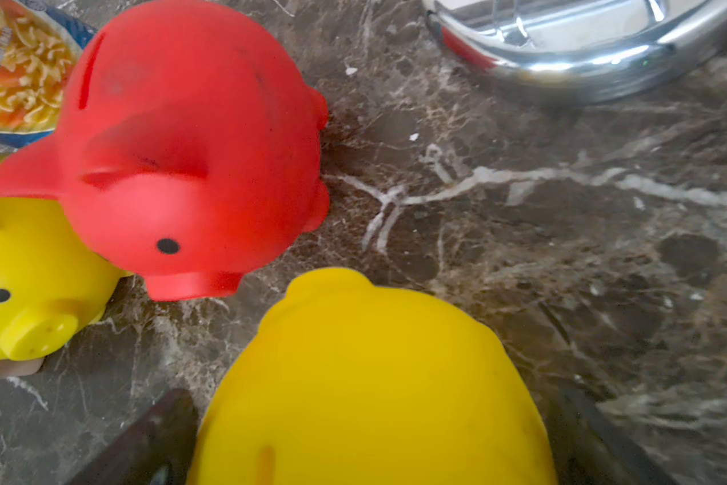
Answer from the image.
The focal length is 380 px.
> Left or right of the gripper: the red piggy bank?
left
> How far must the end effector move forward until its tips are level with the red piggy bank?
approximately 49 mm
